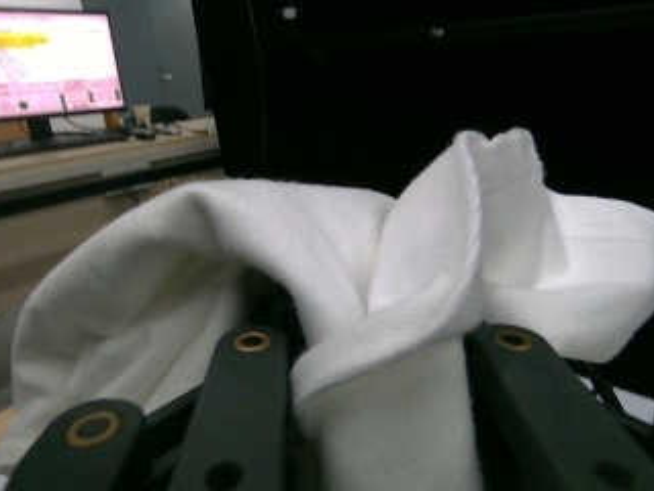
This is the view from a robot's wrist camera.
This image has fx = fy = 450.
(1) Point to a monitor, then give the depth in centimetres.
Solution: (9, 62), 151 cm
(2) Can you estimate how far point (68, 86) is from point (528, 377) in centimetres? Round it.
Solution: Around 200 cm
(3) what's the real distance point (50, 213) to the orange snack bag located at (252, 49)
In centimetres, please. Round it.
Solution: I can't see the orange snack bag here.
